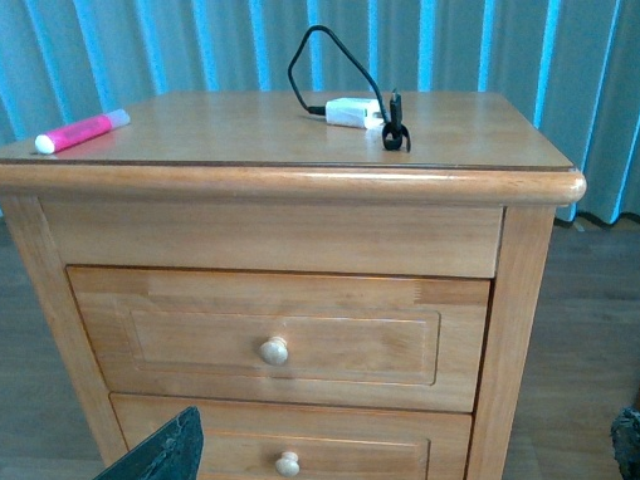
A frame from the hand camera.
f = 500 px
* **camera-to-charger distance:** 48.0 cm
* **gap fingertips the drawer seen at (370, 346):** 35.3 cm
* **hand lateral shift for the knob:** Left by 8.2 cm
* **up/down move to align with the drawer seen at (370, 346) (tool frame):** Down by 18.7 cm
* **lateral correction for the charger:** Left
